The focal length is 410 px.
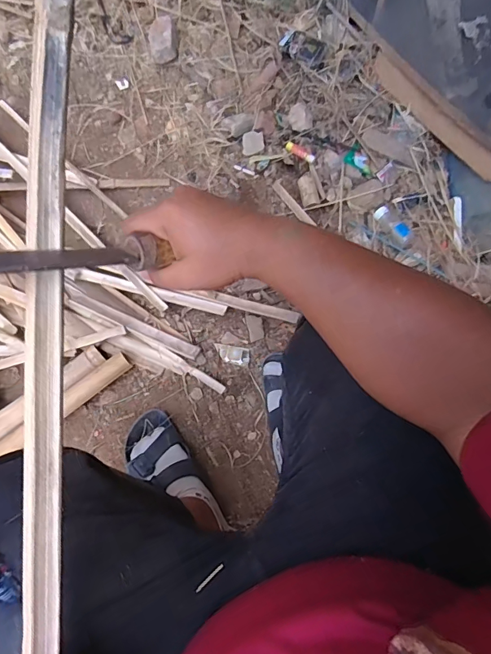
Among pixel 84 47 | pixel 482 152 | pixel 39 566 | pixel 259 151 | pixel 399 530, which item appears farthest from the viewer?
pixel 84 47

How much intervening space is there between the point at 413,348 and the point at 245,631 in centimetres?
25.0

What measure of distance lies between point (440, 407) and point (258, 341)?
539mm

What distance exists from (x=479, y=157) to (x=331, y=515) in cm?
77.1

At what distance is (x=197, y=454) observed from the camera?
31.12 inches

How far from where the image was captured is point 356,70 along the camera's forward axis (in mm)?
1007

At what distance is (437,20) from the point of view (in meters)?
0.805

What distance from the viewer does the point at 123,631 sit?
35.9 cm

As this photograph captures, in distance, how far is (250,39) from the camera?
3.435 feet

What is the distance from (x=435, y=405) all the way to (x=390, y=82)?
922mm

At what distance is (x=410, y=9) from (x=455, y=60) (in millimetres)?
194

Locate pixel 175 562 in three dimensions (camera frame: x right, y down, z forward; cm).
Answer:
(-6.7, 22.8, 39.2)

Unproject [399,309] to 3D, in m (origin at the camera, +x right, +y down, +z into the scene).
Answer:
(0.112, -0.012, 0.301)

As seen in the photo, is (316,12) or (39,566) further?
(316,12)

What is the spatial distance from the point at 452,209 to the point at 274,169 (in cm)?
39.7

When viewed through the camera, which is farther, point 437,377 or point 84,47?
point 84,47

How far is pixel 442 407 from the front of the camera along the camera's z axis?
318 mm

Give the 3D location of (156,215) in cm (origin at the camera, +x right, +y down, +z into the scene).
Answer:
(-7.3, -9.1, 34.0)

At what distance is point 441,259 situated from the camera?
86.1cm

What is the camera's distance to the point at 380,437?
36.9 centimetres

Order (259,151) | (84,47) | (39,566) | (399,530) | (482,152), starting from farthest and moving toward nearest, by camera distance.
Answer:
(84,47) > (259,151) > (482,152) > (399,530) > (39,566)

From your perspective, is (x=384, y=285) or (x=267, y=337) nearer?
(x=384, y=285)

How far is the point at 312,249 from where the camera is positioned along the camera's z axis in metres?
0.318
